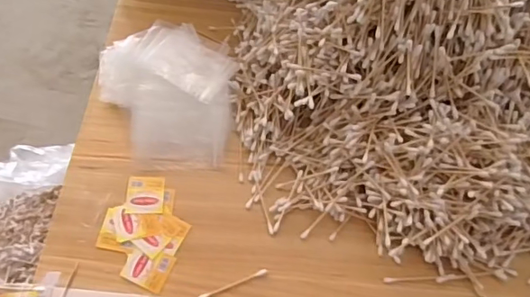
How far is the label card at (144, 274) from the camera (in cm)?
47.6
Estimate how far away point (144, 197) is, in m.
0.52
